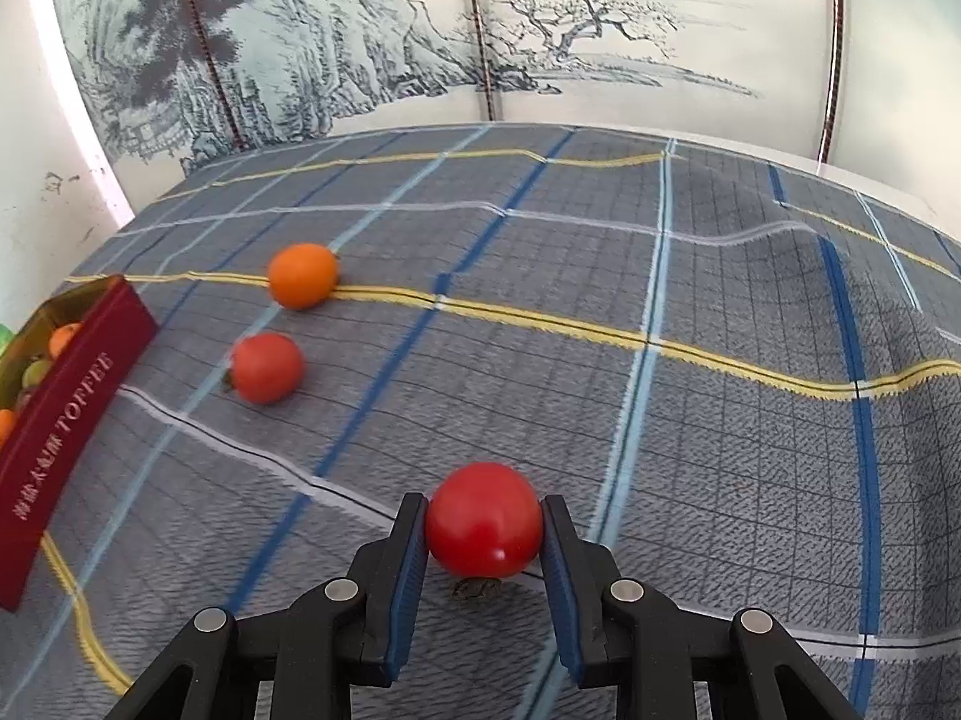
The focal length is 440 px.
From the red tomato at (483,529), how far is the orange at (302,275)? The distance is about 6.9 inches.
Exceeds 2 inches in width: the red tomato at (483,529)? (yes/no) no
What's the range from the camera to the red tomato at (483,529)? 4.0 inches, roughly.
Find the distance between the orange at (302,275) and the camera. 8.5 inches.
